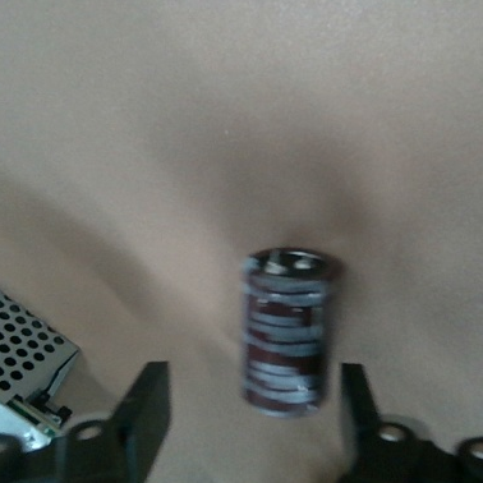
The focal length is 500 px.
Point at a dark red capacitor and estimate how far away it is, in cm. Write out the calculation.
Location: (286, 331)
Edges: (289, 416), (292, 248)
Size in the image = sqrt((292 - 289)^2 + (416 - 248)^2) = 168 px
Physical size: about 5.2 cm
Distance = focal length * physical size / size in the image = 500 * 5.2 / 168 = 15.5 cm
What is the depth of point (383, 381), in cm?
17.5
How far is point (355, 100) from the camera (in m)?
0.150
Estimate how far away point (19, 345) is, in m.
0.180
